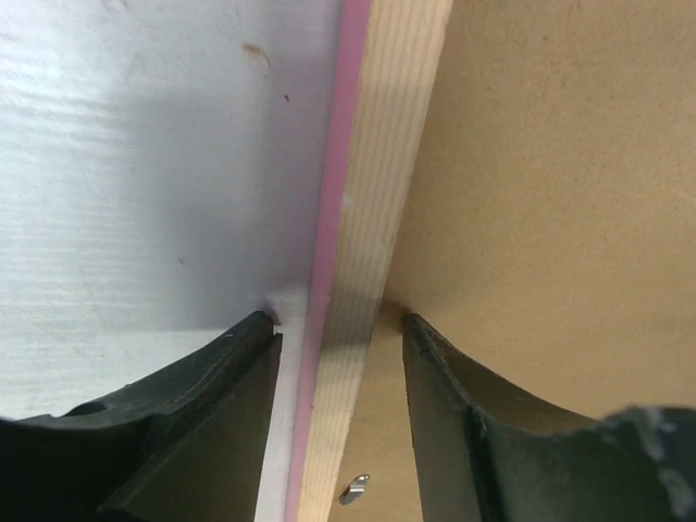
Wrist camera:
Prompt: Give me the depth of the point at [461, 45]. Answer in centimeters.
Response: Approximately 10.5 cm.

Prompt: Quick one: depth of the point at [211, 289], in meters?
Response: I'd say 0.136 m.

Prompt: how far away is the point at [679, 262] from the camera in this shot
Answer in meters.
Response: Depth: 0.172 m.

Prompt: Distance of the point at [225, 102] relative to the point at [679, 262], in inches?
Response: Roughly 6.6 in in a straight line.

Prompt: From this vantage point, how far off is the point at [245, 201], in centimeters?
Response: It's roughly 12.0 cm from the lens.

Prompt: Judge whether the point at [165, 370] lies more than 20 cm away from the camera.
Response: No.

